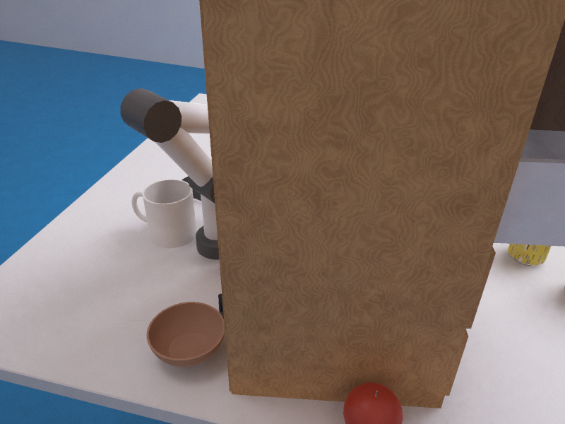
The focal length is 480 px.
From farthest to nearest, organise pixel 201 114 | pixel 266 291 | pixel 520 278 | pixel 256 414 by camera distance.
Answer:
pixel 520 278
pixel 201 114
pixel 256 414
pixel 266 291

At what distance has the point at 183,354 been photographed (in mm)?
703

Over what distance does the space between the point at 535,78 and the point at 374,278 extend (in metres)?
0.247

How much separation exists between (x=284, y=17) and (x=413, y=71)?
114 millimetres

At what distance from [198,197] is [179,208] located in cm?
17.8

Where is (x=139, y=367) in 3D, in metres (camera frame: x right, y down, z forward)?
(-0.203, 0.221, 0.687)

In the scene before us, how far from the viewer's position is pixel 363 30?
38.3 cm

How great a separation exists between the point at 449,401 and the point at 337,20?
0.517 m

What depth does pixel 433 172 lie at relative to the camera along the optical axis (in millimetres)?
448

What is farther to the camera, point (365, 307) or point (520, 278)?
point (520, 278)

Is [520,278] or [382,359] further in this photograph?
[520,278]

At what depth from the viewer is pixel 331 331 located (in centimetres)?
57.3

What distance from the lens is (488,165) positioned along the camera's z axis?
44.1 cm

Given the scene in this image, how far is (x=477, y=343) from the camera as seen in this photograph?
73.2cm

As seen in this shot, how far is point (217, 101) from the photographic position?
1.393 ft

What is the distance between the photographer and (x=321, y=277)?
52.8 cm

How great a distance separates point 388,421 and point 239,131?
14.83 inches

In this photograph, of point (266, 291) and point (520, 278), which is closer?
point (266, 291)

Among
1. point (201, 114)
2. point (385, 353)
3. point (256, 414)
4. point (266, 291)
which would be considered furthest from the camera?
point (201, 114)

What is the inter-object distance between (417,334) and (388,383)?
3.70 inches

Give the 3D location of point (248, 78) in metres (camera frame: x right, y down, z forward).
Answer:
(-0.029, -0.113, 0.411)

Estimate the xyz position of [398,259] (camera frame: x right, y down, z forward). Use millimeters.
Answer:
(122, 50, 507)

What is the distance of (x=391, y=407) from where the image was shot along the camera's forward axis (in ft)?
1.871
